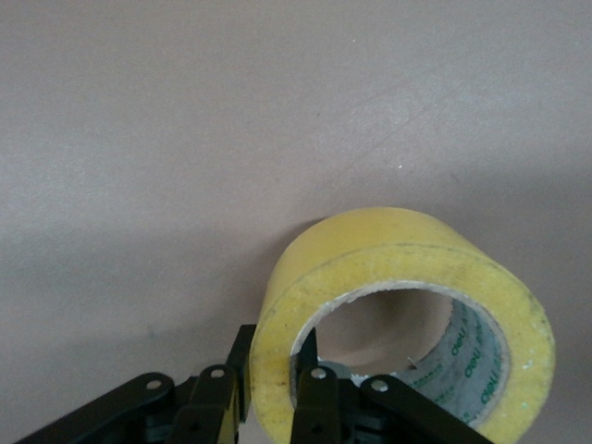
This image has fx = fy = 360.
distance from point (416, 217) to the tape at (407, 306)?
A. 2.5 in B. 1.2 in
A. 2.5 in
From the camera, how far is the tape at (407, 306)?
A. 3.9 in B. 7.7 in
B. 7.7 in
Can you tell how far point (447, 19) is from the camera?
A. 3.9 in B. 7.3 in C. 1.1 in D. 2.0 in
B. 7.3 in
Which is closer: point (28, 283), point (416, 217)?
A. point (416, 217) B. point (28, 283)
A. point (416, 217)
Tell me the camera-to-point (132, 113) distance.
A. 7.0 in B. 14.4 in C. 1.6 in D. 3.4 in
A. 7.0 in
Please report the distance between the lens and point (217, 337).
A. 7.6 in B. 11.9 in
A. 7.6 in
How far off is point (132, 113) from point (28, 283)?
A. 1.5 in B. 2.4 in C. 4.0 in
C. 4.0 in
